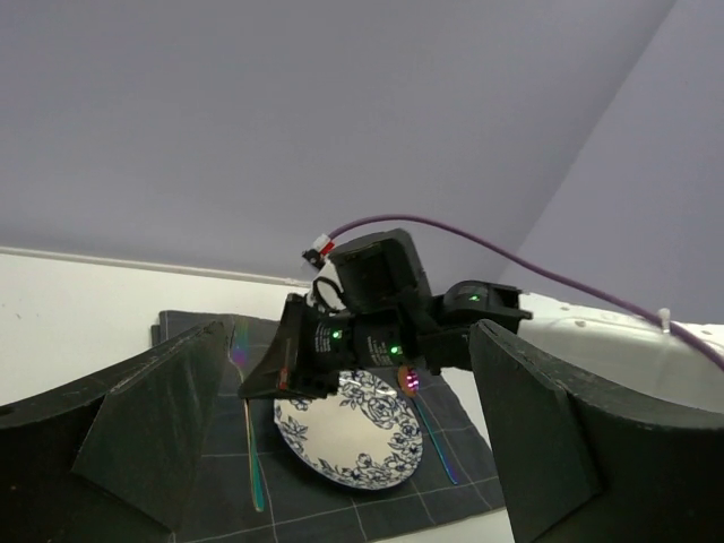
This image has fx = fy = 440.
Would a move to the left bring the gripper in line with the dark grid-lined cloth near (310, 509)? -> yes
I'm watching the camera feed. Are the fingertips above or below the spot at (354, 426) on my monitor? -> above
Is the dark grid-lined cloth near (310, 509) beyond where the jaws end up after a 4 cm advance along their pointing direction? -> no
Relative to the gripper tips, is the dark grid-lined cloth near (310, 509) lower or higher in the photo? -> lower
